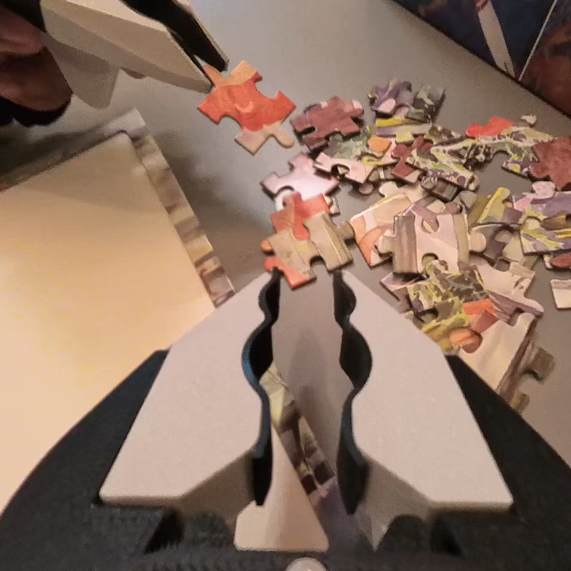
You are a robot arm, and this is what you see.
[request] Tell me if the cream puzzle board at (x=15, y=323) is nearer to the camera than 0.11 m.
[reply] no
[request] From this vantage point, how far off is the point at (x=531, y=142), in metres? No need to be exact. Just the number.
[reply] 0.21
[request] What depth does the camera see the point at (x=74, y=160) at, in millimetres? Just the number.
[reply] 273
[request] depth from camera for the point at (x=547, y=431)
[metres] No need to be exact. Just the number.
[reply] 0.14
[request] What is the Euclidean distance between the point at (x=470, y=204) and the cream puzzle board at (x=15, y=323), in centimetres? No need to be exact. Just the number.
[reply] 24
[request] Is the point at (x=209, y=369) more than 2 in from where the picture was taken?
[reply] yes
